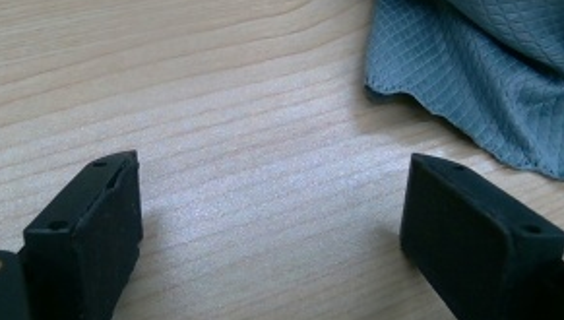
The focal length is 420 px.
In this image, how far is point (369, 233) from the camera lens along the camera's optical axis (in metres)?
0.108

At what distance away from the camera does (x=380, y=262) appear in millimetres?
105

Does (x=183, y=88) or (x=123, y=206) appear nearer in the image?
(x=123, y=206)

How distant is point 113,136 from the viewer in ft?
0.374

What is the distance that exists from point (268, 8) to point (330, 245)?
3.36 inches

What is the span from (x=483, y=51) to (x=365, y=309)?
8.2 cm

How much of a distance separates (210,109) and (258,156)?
0.021m

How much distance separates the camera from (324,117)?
125 millimetres

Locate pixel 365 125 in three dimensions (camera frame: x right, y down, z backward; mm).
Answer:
(24, -10, -125)

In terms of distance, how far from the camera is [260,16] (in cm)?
14.3

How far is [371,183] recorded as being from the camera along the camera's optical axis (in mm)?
115

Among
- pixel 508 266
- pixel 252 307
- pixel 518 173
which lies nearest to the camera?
pixel 508 266

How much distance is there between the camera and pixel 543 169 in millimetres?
122

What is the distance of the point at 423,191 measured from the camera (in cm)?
8.6

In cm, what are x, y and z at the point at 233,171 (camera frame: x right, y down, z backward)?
(-1.3, 0.3, -11.3)

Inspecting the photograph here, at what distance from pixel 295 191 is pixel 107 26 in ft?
0.277

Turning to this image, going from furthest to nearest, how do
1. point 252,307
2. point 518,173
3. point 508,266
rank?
point 518,173 → point 252,307 → point 508,266

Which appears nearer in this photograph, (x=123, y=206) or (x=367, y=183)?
(x=123, y=206)

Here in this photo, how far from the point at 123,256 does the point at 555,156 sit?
117mm

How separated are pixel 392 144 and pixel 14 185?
0.103 m

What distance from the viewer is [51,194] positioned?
0.339ft

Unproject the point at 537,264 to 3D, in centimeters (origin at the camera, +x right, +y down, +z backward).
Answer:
(3.7, 1.5, -6.6)
